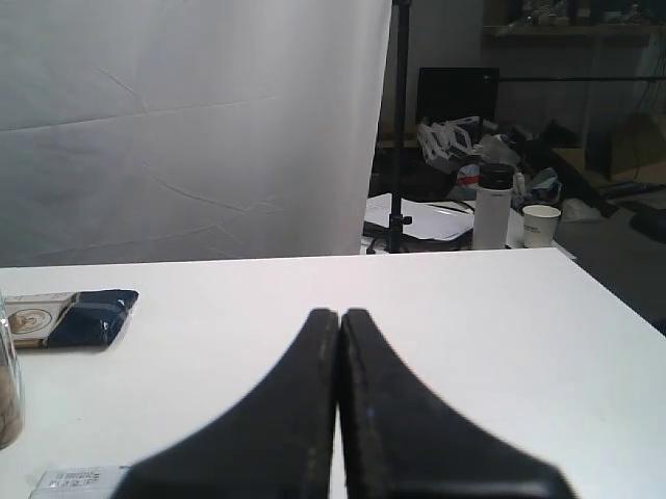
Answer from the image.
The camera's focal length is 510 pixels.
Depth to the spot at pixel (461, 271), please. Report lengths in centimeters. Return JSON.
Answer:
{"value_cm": 68.2}
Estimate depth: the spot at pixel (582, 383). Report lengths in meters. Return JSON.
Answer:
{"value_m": 0.469}
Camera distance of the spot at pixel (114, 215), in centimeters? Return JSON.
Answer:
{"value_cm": 103.8}
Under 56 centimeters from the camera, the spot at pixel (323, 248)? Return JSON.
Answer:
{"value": false}
